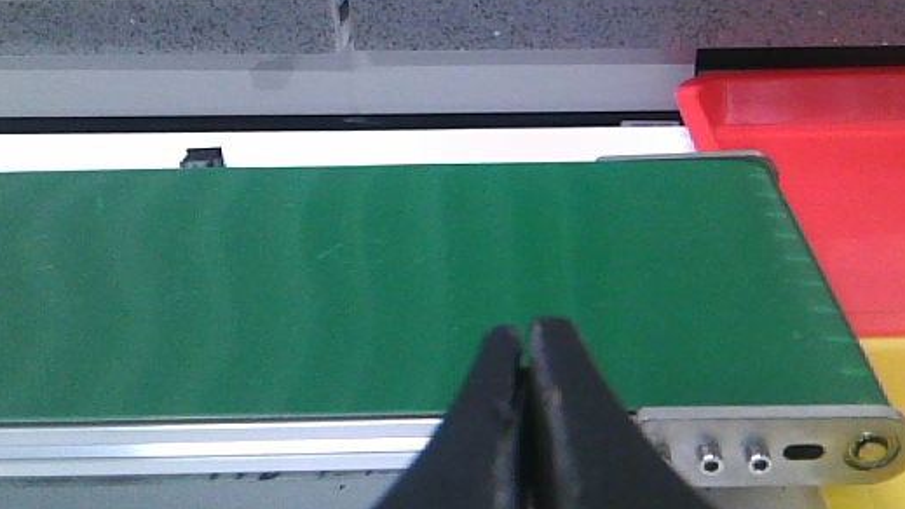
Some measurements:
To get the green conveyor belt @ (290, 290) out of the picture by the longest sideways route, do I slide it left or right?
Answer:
Right
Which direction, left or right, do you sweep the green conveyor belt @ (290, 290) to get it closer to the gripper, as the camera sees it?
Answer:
Right
